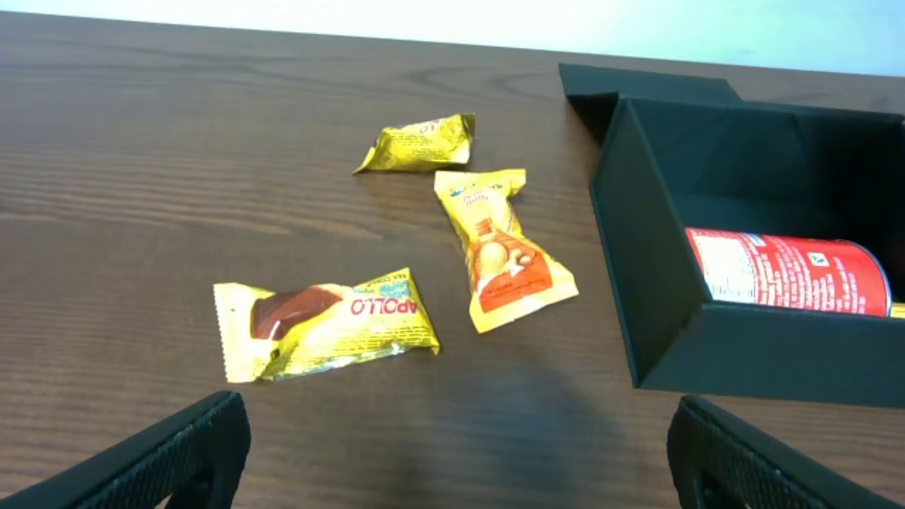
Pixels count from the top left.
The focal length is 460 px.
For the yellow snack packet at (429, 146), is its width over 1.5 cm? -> Yes.
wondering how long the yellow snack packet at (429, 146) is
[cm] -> About 8.6 cm.
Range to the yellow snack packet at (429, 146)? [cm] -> About 35.9 cm.
